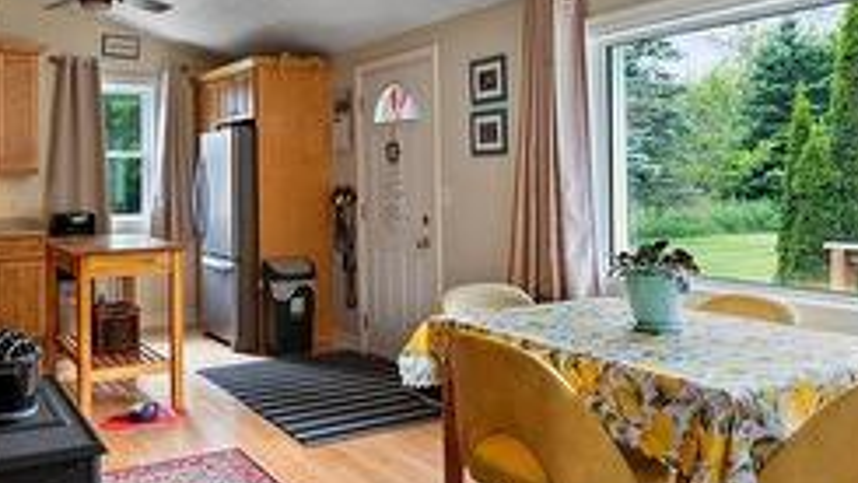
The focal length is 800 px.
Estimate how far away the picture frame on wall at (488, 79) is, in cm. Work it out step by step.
Edges: (488, 55), (488, 104)
Real size ≈ 28.8 cm
Apparent size = 104 - 55 = 49 px
Depth = focal length * real size / apparent size = 800 * 28.8 / 49 = 470.2 cm
